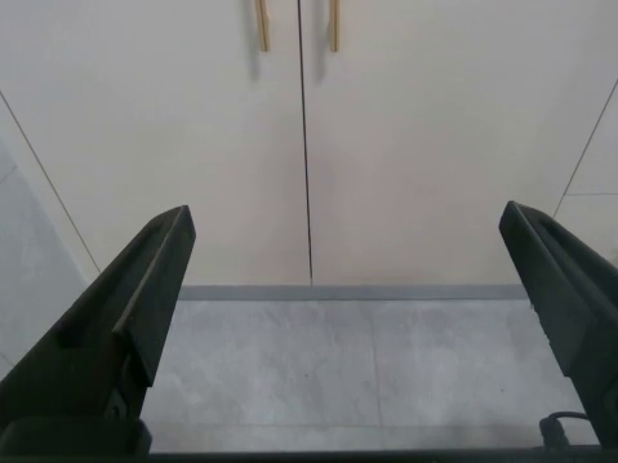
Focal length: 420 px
### Pixel x=428, y=354 — depth? Answer in a sentence.
The camera sees pixel x=428, y=354 at a depth of 81.5 centimetres.

### Pixel x=431, y=268 — depth? Answer in a sentence.
The camera sees pixel x=431, y=268 at a depth of 77.5 centimetres.

### Pixel x=41, y=206 — depth? Answer in a sentence.
The camera sees pixel x=41, y=206 at a depth of 65.8 centimetres.

### Pixel x=458, y=182 — depth? Answer in a sentence.
The camera sees pixel x=458, y=182 at a depth of 63.0 centimetres.

### Pixel x=514, y=337 — depth? Answer in a sentence.
The camera sees pixel x=514, y=337 at a depth of 83.2 centimetres.

### Pixel x=1, y=299 — depth? Answer in a sentence.
The camera sees pixel x=1, y=299 at a depth of 57.7 centimetres.

### distance camera pixel x=520, y=63
Answer in a sentence.
The z-distance from the camera to pixel x=520, y=63 is 50.2 centimetres.

### Give an estimate of the distance between pixel x=458, y=182 and pixel x=41, y=206. Answer in a sentence.
distance from pixel x=458, y=182 to pixel x=41, y=206 is roughly 63.9 centimetres

